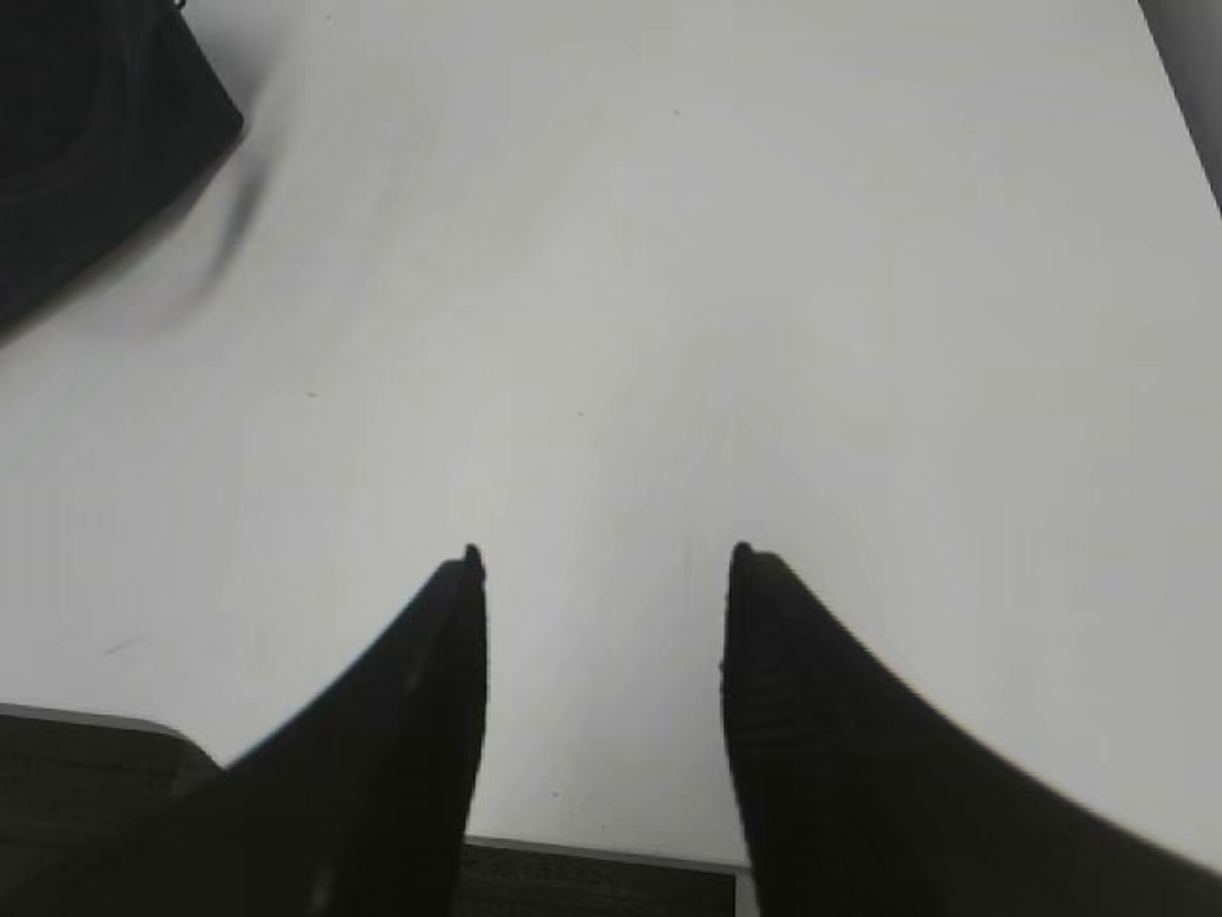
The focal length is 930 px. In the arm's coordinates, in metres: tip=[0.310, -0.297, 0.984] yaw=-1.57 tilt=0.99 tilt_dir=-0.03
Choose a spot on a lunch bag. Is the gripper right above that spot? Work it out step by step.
Lunch bag: pixel (96, 153)
Going straight down, the gripper lands at: (562, 858)
Offset right in the picture ≈ -0.188 m
Offset up in the picture ≈ 0.248 m
Picture right, in the arm's axes = (cos(yaw), sin(yaw)) = (cos(-1.57), sin(-1.57)) = (0.001, -1.000)
Picture up, in the arm's axes = (-sin(yaw), cos(yaw)) = (1.000, 0.001)
Move = offset right · picture right + offset up · picture up = -0.188 · (0.001, -1.000) + 0.248 · (1.000, 0.001) = (0.248, 0.188) m
New position = tip + move = (0.310, -0.297) + (0.248, 0.188) = (0.558, -0.109) m
Length of the move = √(0.248² + 0.188²) = 0.311 m
Lined up (within 0.02 m)? 0.311 ≥ 0.02, so no
